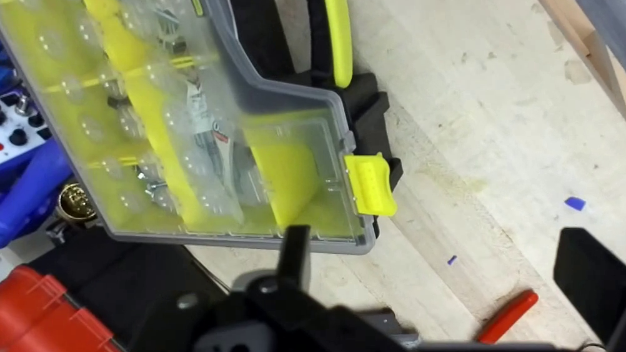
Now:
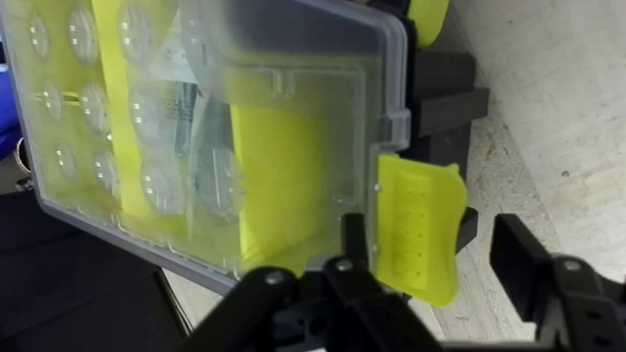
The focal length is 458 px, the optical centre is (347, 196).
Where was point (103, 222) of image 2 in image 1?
[172, 233]
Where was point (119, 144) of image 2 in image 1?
[175, 183]
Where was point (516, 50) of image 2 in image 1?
[395, 65]
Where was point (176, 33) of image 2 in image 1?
[203, 112]
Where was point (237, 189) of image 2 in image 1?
[265, 189]
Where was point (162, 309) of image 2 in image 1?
[206, 283]
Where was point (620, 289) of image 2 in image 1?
on the gripper
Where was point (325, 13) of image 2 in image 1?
[298, 96]
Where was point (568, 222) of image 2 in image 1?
[449, 151]
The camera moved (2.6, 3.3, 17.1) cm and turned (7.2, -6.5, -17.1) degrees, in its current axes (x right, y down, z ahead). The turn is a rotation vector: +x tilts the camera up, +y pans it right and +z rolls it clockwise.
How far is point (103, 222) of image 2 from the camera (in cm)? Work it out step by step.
In image 1: (172, 233)
Lens distortion: small
Without the rotation = (172, 233) rotated by (-7.2, 6.5, 17.1) degrees = (216, 244)
Disparity in x = 216 - 103 = 113 px
Pixels from centre = 216 - 347 = -131 px
Depth = (focal length · move right - pixels from centre · move ahead) / disparity = (458 · 2.6 - (-131) · 17.1) / 113 = (1190.8 - (-2240.1)) / 113 = 3430.9 / 113 = 30.4 cm
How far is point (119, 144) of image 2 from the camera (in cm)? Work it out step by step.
In image 1: (175, 183)
Lens distortion: small
Without the rotation = (175, 183) rotated by (-7.2, 6.5, 17.1) degrees = (234, 199)
Disparity in x = 234 - 119 = 115 px
Pixels from centre = 234 - 347 = -113 px
Depth = (focal length · move right - pixels from centre · move ahead) / disparity = (458 · 2.6 - (-113) · 17.1) / 115 = (1190.8 - (-1932.3)) / 115 = 3123.1 / 115 = 27.2 cm
